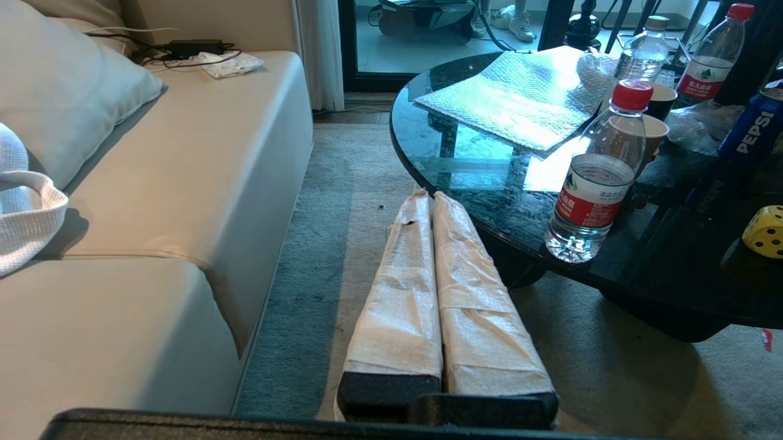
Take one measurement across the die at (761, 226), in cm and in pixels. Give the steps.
Physical span ≈ 6.0 cm
Opposite edges: (761, 208), (761, 255)
Apparent span = 255 - 208 = 47 px
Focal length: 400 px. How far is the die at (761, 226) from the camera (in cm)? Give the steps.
Distance from the camera = focal length · physical span / apparent span = 400 · 6.0 / 47 = 51.1 cm
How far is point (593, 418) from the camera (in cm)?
77.4
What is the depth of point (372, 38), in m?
2.287
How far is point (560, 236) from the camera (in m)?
0.473
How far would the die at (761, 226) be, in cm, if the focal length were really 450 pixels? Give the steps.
Distance from the camera = focal length · physical span / apparent span = 450 · 6.0 / 47 = 57.4 cm
